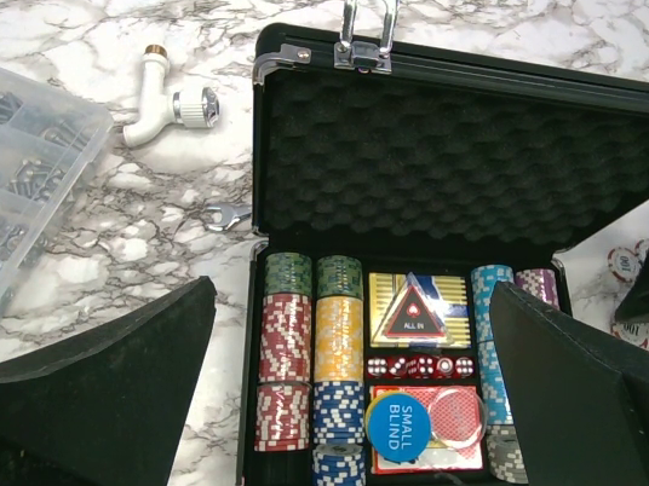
1. Is the blue disc at pixel (x=398, y=424) leftward or rightward of the gripper?
right
2. What is the distance that the fingertips are from the small wrench at pixel (x=231, y=215)? A rough figure will do.
13 inches
3. Tool tip moves 8 inches along its heading. Still short of the white pipe fitting at pixel (x=194, y=108) afterwards?
yes
